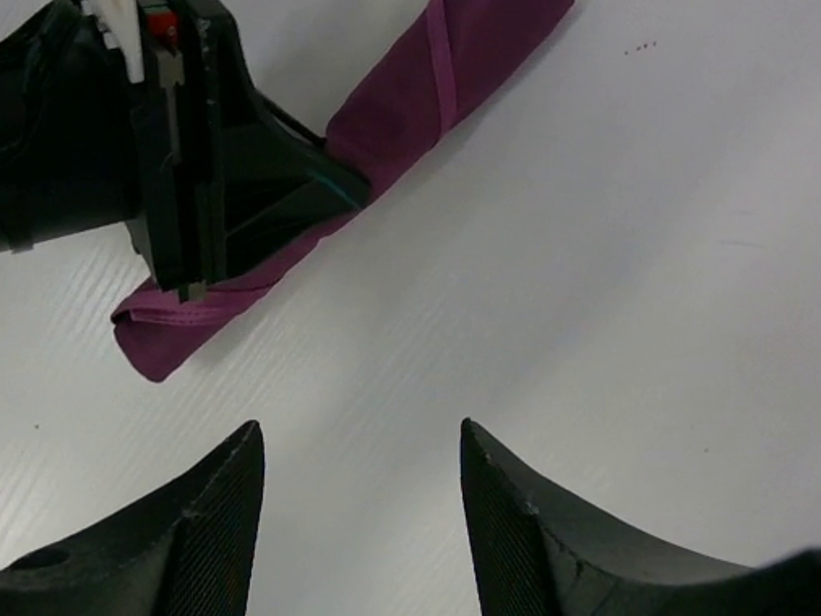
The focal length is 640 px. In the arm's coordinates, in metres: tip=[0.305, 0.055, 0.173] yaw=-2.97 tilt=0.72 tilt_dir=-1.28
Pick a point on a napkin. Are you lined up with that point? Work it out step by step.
Napkin: pixel (445, 67)
Going straight down, the gripper lands at: (396, 326)
Offset right in the picture ≈ 0.022 m
Offset up in the picture ≈ 0.115 m
Picture right, in the arm's axes = (cos(yaw), sin(yaw)) = (cos(-2.97), sin(-2.97)) = (-0.985, -0.171)
Picture up, in the arm's axes = (-sin(yaw), cos(yaw)) = (0.171, -0.985)
Move = offset right × picture right + offset up × picture up = 0.022 × (-0.985, -0.171) + 0.115 × (0.171, -0.985) = (-0.002, -0.117) m
Target = tip + move = (0.305, 0.055) + (-0.002, -0.117) = (0.303, -0.062) m
Length of the move = √((-0.002)² + (-0.117)²) = 0.117 m
Lined up (within 0.02 m)? 0.117 ≥ 0.02, so no
